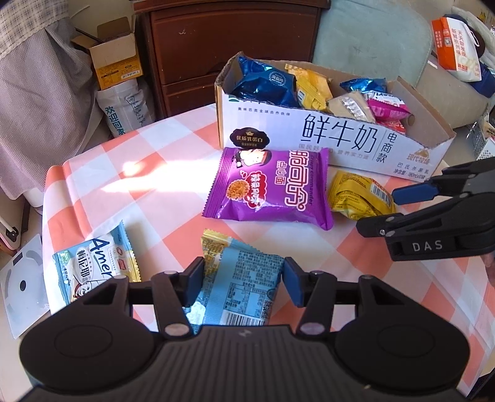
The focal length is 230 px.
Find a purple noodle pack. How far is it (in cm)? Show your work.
Pixel: (269, 185)
Endpoints: (214, 178), (325, 190)
Apparent size = sqrt((325 - 214)^2 + (190 - 178)^2) = 112 px
Physical size ≈ 10.4 cm
Depth = focal length * physical size / apparent size = 230 * 10.4 / 112 = 21.4 cm
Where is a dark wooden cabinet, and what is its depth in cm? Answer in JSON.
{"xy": [229, 40], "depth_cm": 42.9}
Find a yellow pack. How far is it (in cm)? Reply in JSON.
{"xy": [359, 194], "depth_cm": 18.8}
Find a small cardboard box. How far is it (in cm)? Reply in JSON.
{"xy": [114, 55], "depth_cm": 41.3}
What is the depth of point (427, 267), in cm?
18.4
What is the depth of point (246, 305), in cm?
13.1
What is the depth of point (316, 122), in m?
0.208
